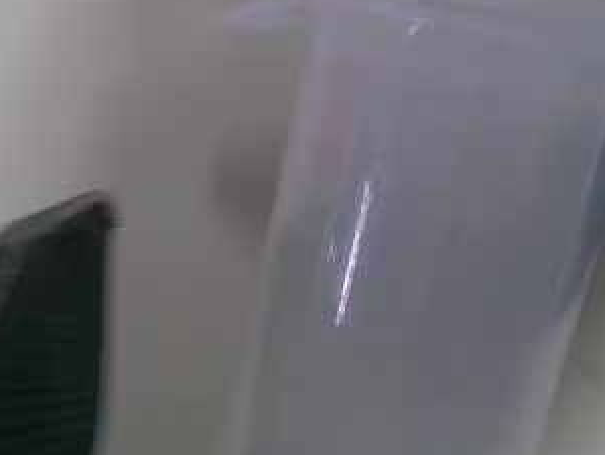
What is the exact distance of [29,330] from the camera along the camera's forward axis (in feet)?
0.243

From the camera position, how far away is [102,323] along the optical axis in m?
0.088

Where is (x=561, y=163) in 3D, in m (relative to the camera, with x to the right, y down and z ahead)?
(0.026, -0.007, 0.081)

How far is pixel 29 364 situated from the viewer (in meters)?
0.074

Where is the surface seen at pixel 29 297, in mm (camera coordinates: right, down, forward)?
(-26, 6, 75)

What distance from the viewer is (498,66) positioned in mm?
78

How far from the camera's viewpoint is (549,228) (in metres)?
0.083

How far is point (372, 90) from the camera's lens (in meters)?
0.082

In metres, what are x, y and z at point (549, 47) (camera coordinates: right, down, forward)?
(0.024, -0.018, 0.079)

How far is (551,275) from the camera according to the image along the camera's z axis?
85 millimetres

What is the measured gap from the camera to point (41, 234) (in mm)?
81

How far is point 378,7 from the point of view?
81 millimetres
